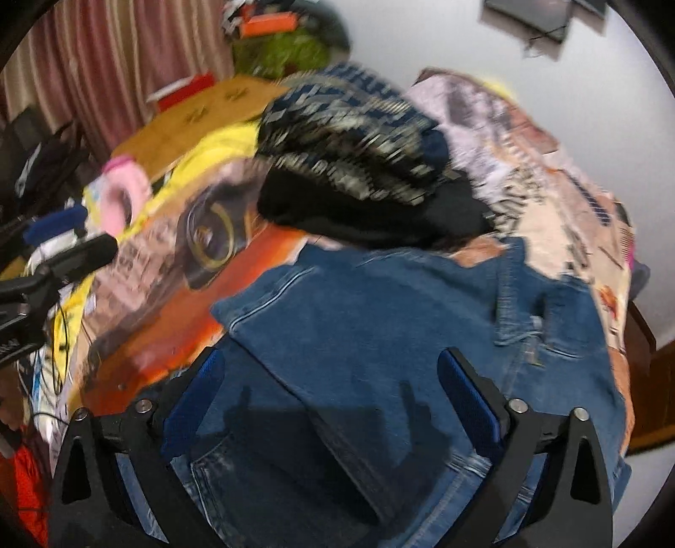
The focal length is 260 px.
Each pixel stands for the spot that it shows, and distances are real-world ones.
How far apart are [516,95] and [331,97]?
4.109 feet

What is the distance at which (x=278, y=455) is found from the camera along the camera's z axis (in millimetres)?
134

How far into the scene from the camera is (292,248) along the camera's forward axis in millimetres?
298

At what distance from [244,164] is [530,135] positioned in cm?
63.1

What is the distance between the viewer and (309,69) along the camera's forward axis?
1114 mm

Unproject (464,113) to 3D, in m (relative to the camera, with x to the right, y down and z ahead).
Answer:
(0.272, -0.334, 0.391)

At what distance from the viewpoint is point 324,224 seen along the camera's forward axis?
28.9cm

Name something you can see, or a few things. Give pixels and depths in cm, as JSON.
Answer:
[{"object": "jeans", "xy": [379, 316], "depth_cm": 20.7}]

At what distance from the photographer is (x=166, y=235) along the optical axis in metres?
0.284

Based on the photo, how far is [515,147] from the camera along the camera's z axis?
0.395 meters

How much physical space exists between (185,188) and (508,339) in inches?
16.43

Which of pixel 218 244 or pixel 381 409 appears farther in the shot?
pixel 218 244

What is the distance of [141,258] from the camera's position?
27.1 centimetres

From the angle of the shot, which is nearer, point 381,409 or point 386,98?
point 381,409

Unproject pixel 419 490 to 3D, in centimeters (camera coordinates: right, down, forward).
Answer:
(5.5, 12.9, 11.1)

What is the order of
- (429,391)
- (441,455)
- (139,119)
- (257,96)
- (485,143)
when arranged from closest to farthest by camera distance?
(441,455) → (429,391) → (485,143) → (257,96) → (139,119)

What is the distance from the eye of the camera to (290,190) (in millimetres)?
282
